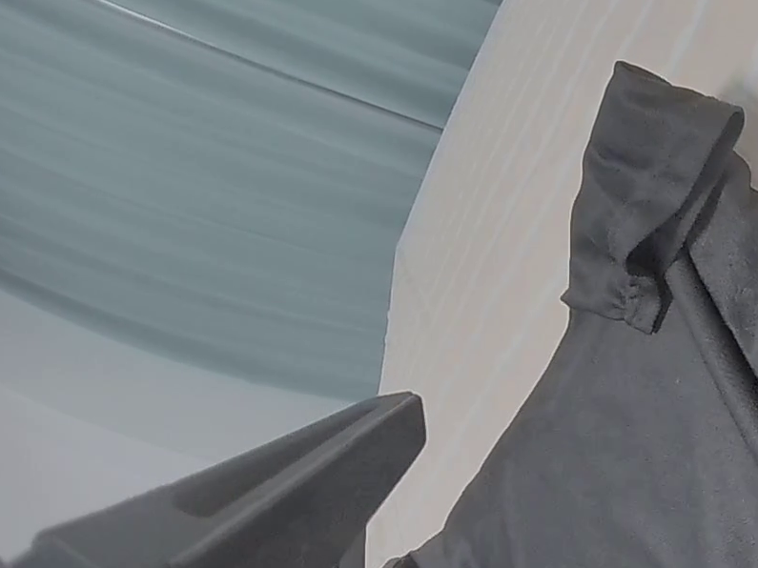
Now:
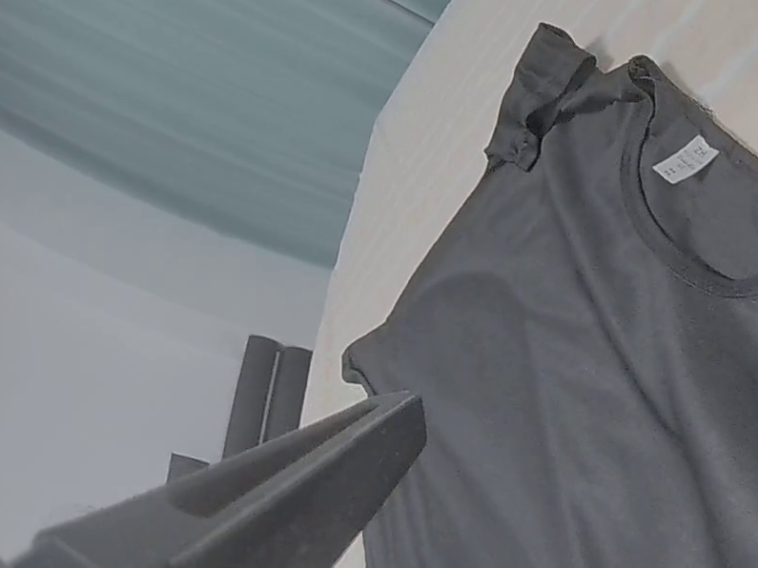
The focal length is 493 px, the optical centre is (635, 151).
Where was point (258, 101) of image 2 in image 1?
[269, 241]
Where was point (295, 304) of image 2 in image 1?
hidden
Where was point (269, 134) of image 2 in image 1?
[287, 274]
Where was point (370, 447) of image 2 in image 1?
on the gripper
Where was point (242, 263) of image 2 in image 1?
[282, 411]
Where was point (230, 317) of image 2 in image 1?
hidden
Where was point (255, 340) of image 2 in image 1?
hidden
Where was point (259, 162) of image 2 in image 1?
[282, 304]
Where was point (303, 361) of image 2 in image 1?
hidden
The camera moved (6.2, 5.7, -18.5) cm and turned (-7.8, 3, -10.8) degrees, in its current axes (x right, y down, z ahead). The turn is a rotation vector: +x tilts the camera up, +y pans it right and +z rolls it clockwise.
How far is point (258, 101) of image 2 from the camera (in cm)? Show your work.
Match in image 1: (269, 241)
Lens distortion: too large to triangulate
Depth by eye ≈ 164.6 cm
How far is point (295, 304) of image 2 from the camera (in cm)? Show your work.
Match in image 1: hidden, so can't triangulate
Depth by eye ≈ 215.3 cm
